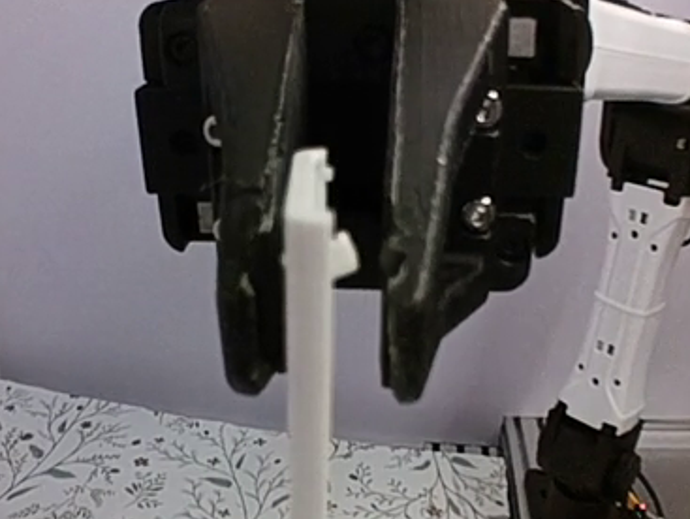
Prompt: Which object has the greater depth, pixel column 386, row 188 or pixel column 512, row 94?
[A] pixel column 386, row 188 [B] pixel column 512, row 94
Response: B

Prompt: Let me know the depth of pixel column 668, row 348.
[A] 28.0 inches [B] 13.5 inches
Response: A

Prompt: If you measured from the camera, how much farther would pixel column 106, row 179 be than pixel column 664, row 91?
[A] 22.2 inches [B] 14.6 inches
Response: B

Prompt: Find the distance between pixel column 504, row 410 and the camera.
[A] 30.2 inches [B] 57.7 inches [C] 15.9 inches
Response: A

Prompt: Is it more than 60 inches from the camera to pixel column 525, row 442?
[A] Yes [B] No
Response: B

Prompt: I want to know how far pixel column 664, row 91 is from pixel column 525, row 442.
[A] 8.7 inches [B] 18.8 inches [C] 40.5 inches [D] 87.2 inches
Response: B

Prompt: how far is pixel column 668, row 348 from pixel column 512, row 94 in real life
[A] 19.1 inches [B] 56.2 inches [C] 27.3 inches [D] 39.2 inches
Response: C

